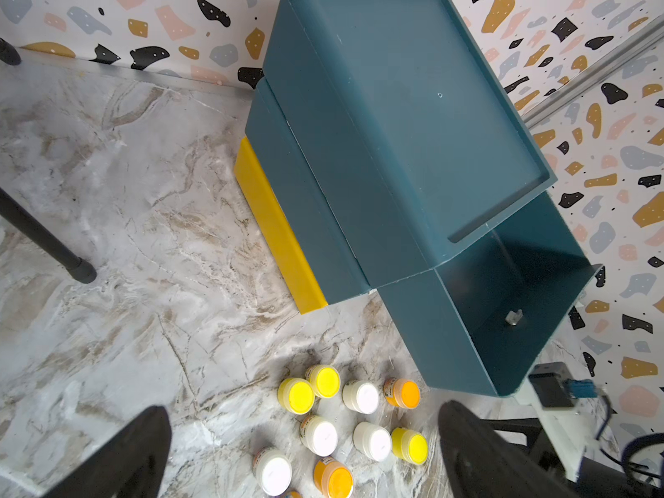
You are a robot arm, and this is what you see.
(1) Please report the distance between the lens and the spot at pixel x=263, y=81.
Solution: The camera is 0.245 metres from the spot at pixel x=263, y=81.
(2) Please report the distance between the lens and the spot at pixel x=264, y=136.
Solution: The camera is 0.272 metres from the spot at pixel x=264, y=136.
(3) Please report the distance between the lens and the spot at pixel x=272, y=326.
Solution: The camera is 0.335 metres from the spot at pixel x=272, y=326.
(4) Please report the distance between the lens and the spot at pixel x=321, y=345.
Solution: The camera is 0.358 metres from the spot at pixel x=321, y=345.
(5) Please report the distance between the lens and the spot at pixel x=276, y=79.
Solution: The camera is 0.230 metres from the spot at pixel x=276, y=79.
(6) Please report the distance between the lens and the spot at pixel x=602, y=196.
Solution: The camera is 0.643 metres from the spot at pixel x=602, y=196.
